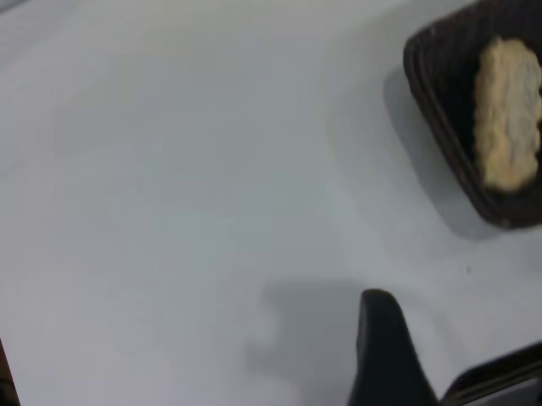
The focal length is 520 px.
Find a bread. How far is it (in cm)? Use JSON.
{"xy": [507, 114], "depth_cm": 46.6}
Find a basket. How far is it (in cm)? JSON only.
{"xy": [432, 94], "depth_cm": 44.8}
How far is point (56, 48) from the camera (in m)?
0.612
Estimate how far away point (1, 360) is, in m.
0.574
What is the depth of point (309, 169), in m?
0.554
